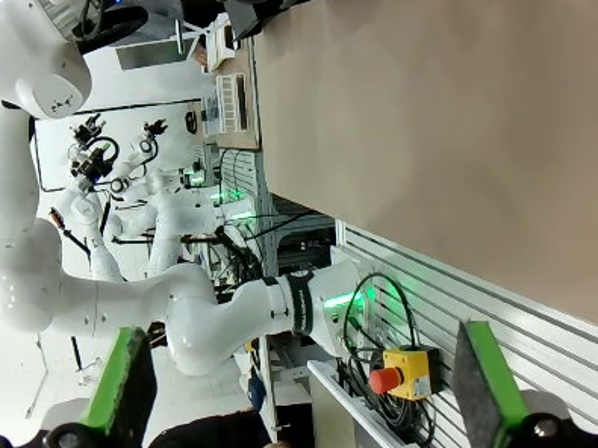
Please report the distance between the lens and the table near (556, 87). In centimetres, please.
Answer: Approx. 33.0 centimetres
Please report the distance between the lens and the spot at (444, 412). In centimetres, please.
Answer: Approx. 81.1 centimetres
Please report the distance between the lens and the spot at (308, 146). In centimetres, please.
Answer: Approx. 88.8 centimetres
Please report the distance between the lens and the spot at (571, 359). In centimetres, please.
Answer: Approx. 52.7 centimetres
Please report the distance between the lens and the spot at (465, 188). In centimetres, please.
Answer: Approx. 45.9 centimetres
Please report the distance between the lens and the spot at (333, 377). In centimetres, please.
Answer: Approx. 122.7 centimetres
